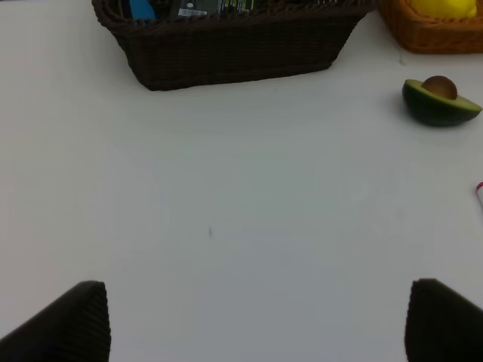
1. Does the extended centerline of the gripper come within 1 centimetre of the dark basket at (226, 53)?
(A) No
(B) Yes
A
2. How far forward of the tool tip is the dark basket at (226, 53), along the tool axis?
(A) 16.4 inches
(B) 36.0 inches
A
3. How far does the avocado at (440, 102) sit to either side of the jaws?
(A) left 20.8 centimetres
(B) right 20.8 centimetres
B
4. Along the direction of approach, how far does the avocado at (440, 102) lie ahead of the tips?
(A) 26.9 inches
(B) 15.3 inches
B
